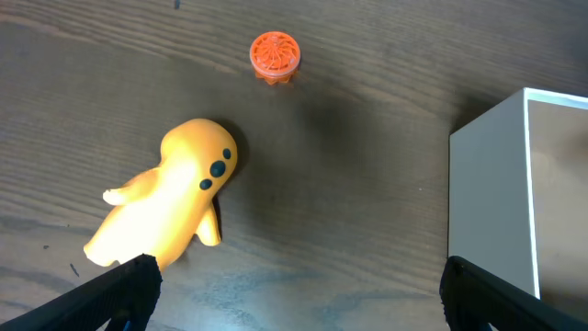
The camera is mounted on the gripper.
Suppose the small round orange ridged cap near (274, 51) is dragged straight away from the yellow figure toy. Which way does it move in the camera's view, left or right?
Right.
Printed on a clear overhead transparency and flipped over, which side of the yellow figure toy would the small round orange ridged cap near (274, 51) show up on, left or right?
Left.
